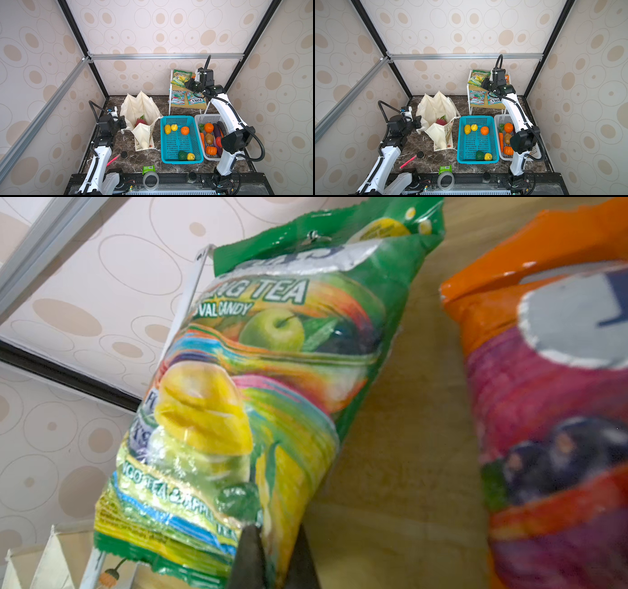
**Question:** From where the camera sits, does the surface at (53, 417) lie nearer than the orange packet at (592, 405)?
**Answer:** no

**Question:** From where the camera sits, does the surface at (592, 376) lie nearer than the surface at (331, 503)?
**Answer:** yes

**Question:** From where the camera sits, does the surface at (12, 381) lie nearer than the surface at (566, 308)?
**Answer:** no

